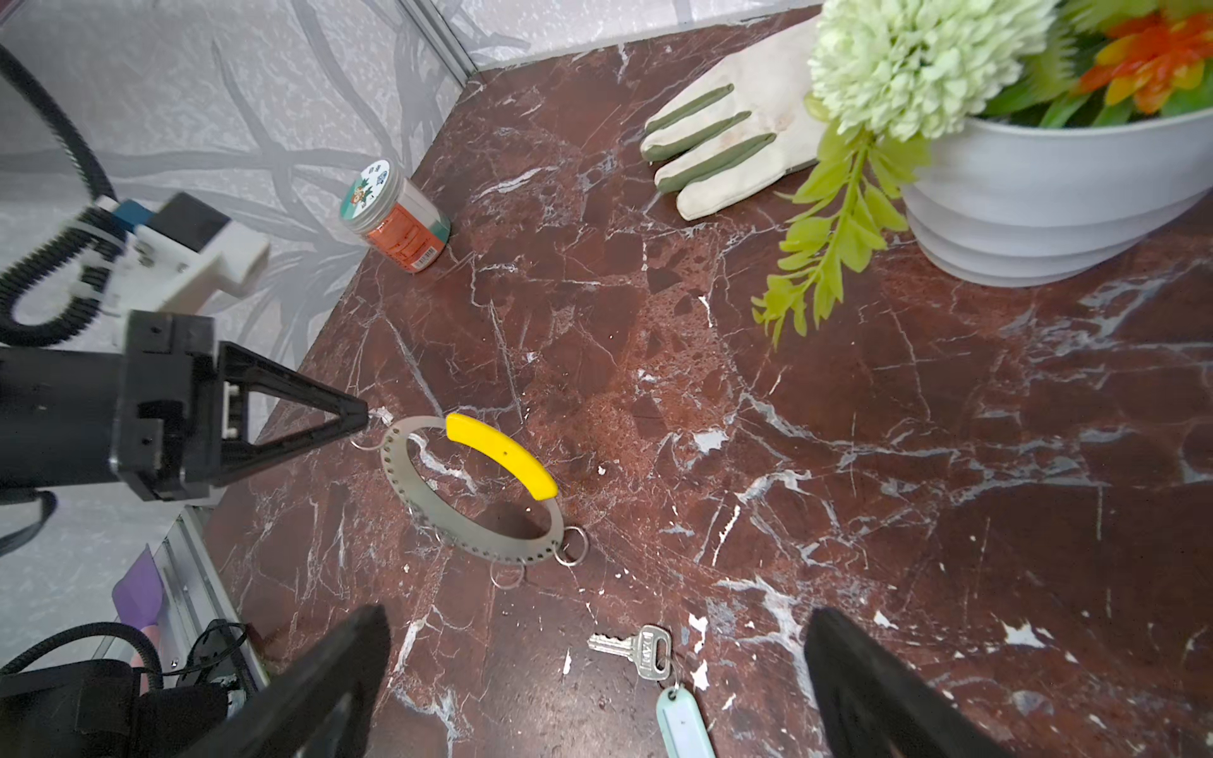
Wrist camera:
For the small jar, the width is 7.6 centimeters.
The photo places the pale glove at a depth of 32.9 centimeters.
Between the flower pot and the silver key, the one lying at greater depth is the silver key.
